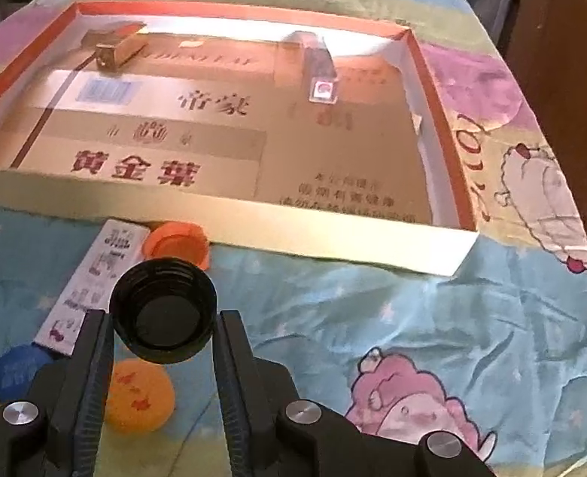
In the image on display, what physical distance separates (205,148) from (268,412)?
210mm

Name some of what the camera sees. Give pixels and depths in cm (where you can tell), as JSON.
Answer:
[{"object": "clear box", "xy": [318, 72]}, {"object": "flat orange cap", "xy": [141, 396], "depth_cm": 16.3}, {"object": "upturned orange cap", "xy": [175, 242], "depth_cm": 21.5}, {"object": "white printed box", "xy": [89, 283], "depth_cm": 19.3}, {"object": "gold box", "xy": [119, 51], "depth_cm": 31.4}, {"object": "blue cap", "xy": [17, 374], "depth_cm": 15.7}]

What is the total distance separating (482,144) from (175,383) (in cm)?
26.6

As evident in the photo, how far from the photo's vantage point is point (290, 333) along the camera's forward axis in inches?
8.00

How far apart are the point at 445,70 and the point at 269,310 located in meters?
0.29

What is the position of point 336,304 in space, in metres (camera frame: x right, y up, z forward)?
(0.020, -0.030, 0.215)

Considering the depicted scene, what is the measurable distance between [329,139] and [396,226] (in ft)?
0.33

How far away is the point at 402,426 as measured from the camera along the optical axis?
182 millimetres

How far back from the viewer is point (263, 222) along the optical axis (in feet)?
0.70

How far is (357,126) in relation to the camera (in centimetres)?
30.2

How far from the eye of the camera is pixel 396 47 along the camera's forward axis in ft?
1.20

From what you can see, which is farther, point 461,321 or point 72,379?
point 461,321

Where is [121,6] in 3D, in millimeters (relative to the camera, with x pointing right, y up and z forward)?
(-141, 204, 349)

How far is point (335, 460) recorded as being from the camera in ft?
0.24

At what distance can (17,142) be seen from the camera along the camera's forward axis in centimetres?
25.7

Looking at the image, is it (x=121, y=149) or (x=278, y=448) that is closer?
(x=278, y=448)

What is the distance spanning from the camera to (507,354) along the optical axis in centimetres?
21.1

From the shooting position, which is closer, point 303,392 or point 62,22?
point 303,392
